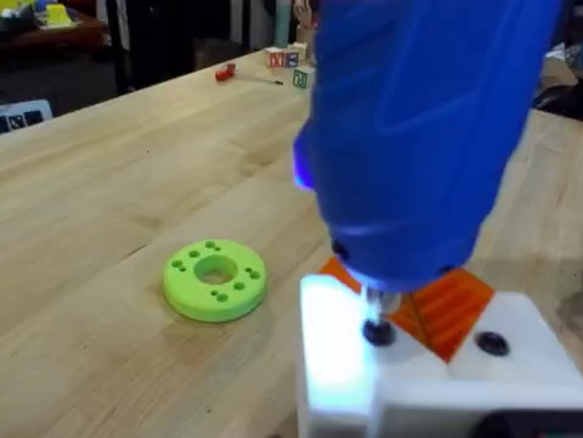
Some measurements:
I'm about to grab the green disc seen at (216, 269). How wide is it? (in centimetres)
~8.7 cm.
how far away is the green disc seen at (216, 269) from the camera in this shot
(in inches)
~15.9 in.
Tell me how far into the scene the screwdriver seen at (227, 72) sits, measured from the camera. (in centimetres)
~83.9 cm.
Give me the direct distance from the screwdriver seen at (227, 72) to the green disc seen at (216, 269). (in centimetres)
~54.6 cm.
